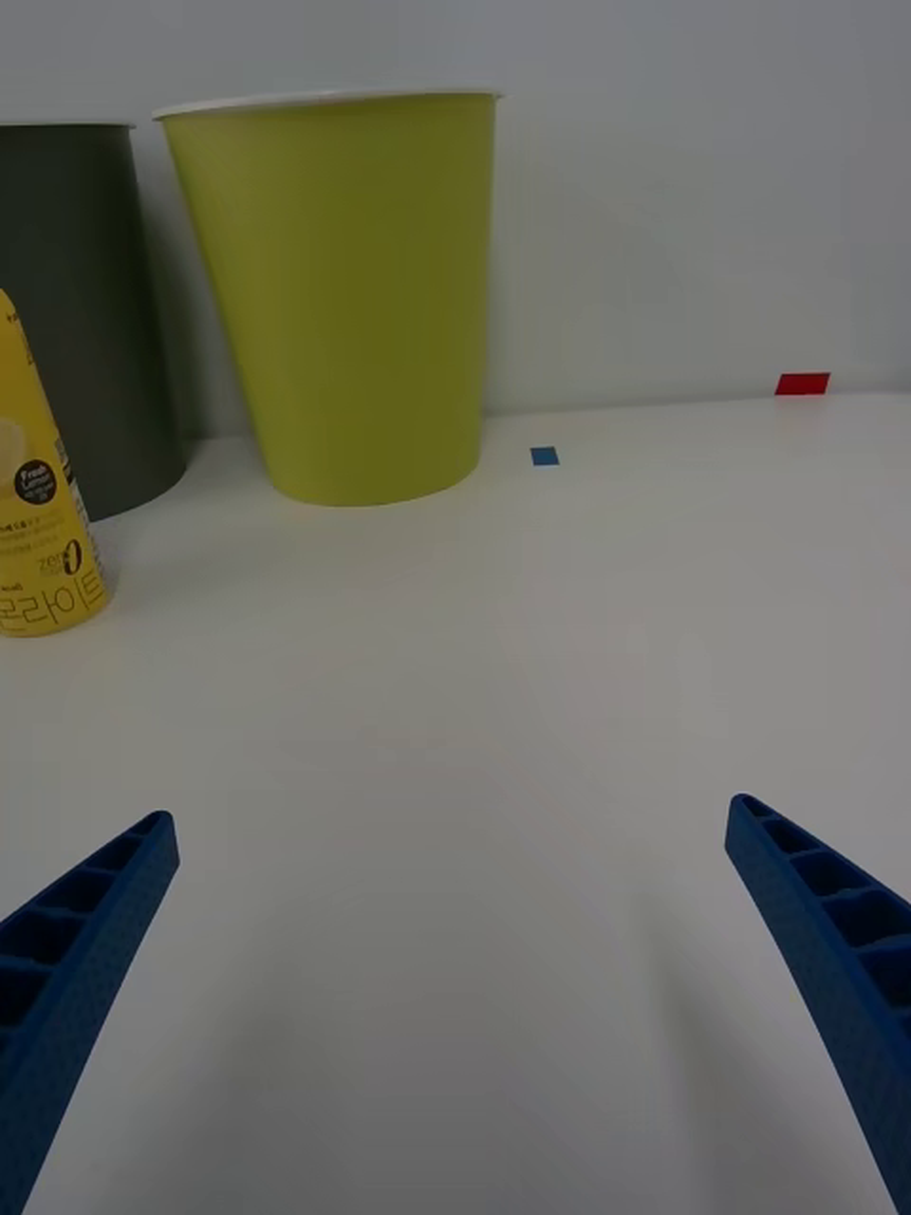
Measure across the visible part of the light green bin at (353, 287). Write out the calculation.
Actual size ≈ 22.8 cm
Edges: (324, 93), (344, 505)
Apparent size = √((344 - 324)² + (505 - 93)²) = 412 px
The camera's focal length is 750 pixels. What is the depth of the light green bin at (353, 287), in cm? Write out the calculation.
Depth = focal length × actual size / apparent size = 750 × 22.8 / 412 = 41.5 cm
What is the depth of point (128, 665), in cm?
35.6
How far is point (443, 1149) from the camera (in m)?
0.176
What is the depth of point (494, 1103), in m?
0.184
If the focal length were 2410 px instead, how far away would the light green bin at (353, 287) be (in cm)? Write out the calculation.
Depth = focal length × actual size / apparent size = 2410 × 22.8 / 412 = 133.4 cm
